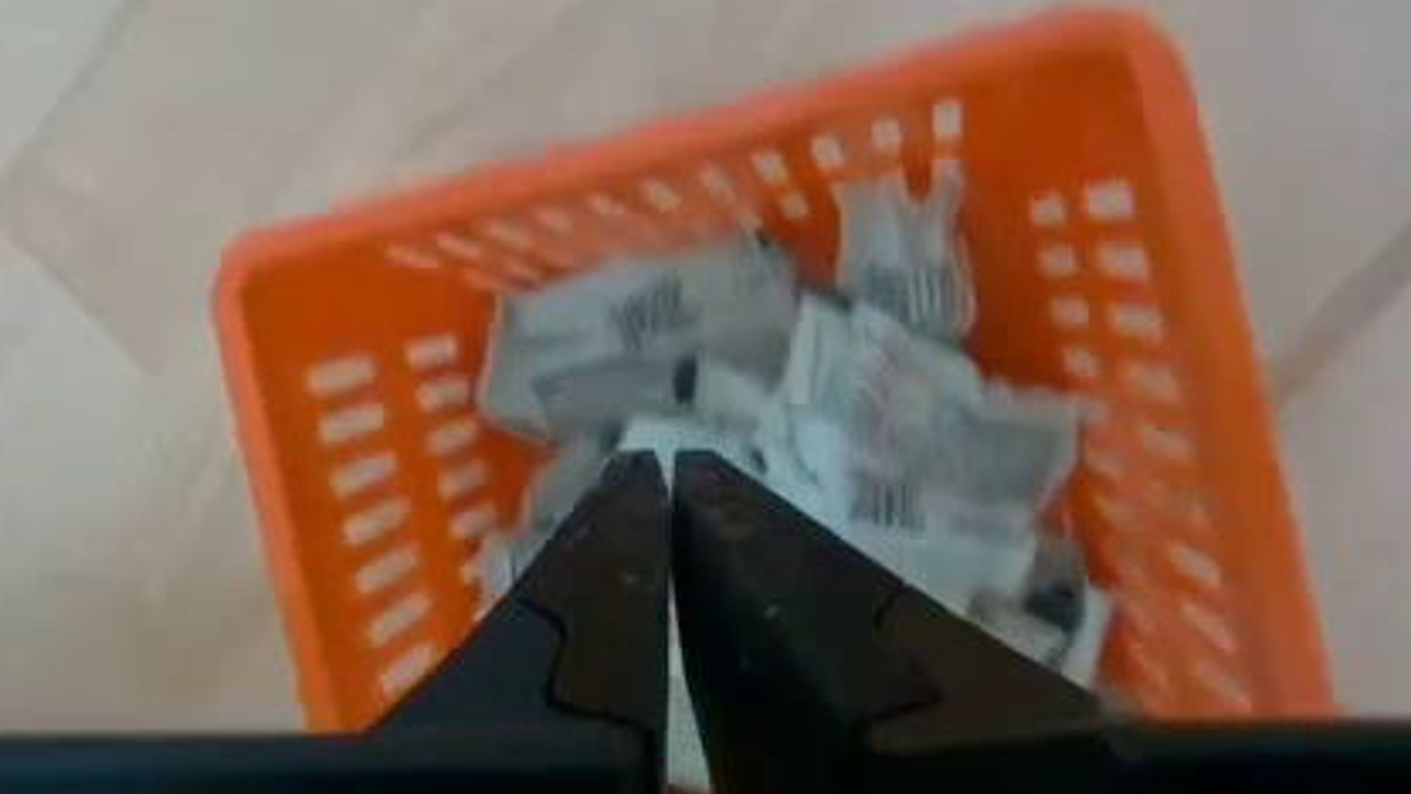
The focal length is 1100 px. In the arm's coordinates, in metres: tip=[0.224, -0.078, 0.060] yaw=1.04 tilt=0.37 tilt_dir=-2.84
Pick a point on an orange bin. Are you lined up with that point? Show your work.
Orange bin: at (479, 232)
Going straight down, the gripper lands at: (727, 386)
Offset right in the picture ≈ -0.030 m
Offset up in the picture ≈ 0.023 m
Picture right, in the arm's axes = (cos(yaw), sin(yaw)) = (cos(1.04), sin(1.04)) = (0.506, 0.862)
Picture up, in the arm's axes = (-sin(yaw), cos(yaw)) = (-0.862, 0.506)
Move = offset right * picture right + offset up * picture up = -0.030 * (0.506, 0.862) + 0.023 * (-0.862, 0.506) = (-0.035, -0.014) m
Target = tip + move = (0.224, -0.078) + (-0.035, -0.014) = (0.189, -0.092) m
Distance to move = sqrt((-0.035)^2 + (-0.014)^2) = 0.038 m
Lined up (within 0.02 m)? 0.038 >= 0.02, so no
